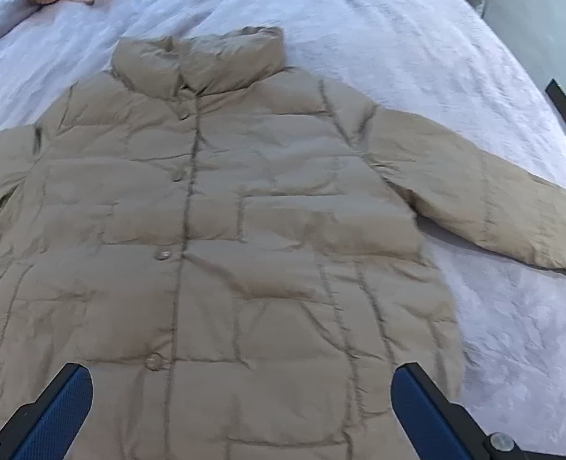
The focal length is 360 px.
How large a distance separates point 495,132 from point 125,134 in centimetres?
48.7

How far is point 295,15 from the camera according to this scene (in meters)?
0.56

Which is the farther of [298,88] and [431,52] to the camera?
[431,52]

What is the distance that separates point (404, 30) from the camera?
54.3 cm

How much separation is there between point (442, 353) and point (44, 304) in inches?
11.92

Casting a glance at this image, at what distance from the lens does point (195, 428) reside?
0.19 metres

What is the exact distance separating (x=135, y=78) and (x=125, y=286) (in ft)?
0.74

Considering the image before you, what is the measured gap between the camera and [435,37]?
53.4 centimetres

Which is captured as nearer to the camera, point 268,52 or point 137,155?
point 137,155

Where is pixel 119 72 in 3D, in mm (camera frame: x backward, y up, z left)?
(-331, 177, 172)

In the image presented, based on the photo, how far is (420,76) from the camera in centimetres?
48.8

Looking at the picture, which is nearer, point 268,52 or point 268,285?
point 268,285

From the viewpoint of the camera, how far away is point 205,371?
8.49 inches

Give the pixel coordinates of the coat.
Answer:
(191, 265)

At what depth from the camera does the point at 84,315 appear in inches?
8.84

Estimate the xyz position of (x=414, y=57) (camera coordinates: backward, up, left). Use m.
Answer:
(-0.508, 0.285, -0.222)

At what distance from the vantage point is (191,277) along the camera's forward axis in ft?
0.84

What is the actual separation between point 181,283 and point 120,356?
0.07 m
